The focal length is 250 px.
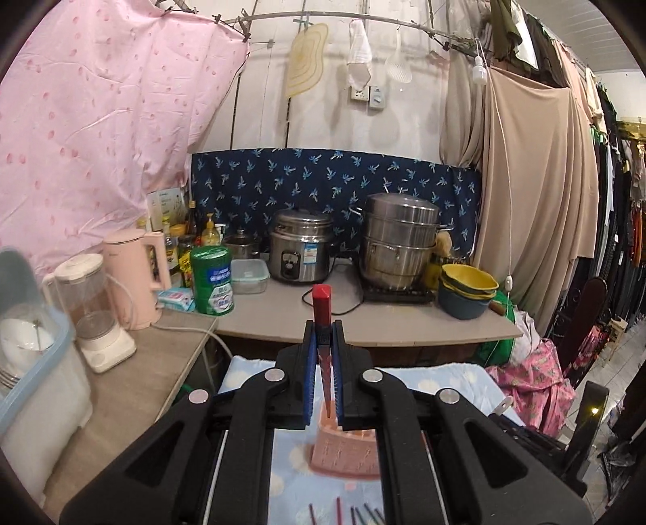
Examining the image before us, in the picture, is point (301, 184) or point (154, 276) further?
point (301, 184)

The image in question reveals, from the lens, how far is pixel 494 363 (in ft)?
2.676

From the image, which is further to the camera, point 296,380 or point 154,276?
point 154,276

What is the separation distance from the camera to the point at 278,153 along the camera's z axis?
1.015m

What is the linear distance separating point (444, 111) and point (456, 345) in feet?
3.838

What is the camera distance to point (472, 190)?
103.3 cm

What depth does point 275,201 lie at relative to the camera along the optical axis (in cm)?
110.1

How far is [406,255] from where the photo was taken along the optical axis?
79.1cm

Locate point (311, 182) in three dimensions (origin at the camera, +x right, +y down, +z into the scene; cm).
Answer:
(-5.6, -35.2, 106.4)

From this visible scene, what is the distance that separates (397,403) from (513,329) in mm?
969

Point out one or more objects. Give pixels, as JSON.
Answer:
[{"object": "red lacquered chopstick", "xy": [321, 318]}]

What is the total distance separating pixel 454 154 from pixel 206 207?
1.274 metres

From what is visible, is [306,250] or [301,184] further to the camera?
[301,184]

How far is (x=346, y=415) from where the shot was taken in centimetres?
6.2

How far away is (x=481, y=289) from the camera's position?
0.697 m

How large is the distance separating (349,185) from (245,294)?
64.2cm

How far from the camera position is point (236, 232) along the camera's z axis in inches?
42.92

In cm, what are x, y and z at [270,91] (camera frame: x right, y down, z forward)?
(-26.5, -84.7, 100.3)
